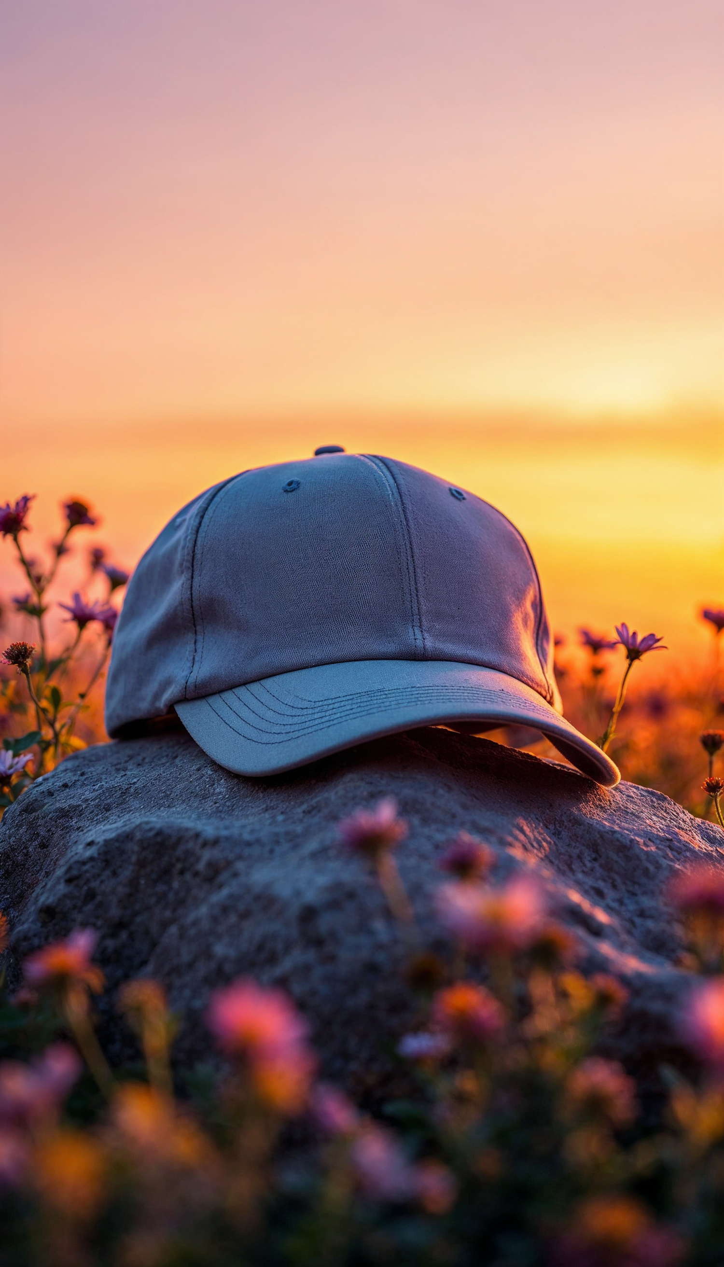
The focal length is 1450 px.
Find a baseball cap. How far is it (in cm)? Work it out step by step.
Position in the image: (338, 619)
Edge pixels: (120, 616), (547, 619)
Span in pixels = sqrt((547 - 120)^2 + (619 - 616)^2) = 427 px
Actual span: about 19.7 cm
Depth = focal length * actual span / span in pixels = 1450 * 19.7 / 427 = 66.9 cm
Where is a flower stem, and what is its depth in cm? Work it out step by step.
Position in the image: (397, 897)
Edge pixels: (381, 853), (416, 948)
Span in pixels = sqrt((416 - 381)^2 + (948 - 853)^2) = 101 px
Actual span: about 3.4 cm
Depth = focal length * actual span / span in pixels = 1450 * 3.4 / 101 = 48.8 cm
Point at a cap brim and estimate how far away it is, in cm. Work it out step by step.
Position in the image: (370, 714)
Edge pixels: (180, 717), (599, 748)
Span in pixels = sqrt((599 - 180)^2 + (748 - 717)^2) = 420 px
Actual span: about 17.7 cm
Depth = focal length * actual span / span in pixels = 1450 * 17.7 / 420 = 61.1 cm
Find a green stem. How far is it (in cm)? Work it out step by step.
Position in the image: (615, 710)
Edge pixels: (603, 751), (632, 660)
Span in pixels = sqrt((632 - 603)^2 + (751 - 660)^2) = 96 px
Actual span: about 5.1 cm
Depth = focal length * actual span / span in pixels = 1450 * 5.1 / 96 = 77.0 cm
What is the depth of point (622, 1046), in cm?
50.8
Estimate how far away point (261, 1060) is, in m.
0.412
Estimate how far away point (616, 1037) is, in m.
0.507
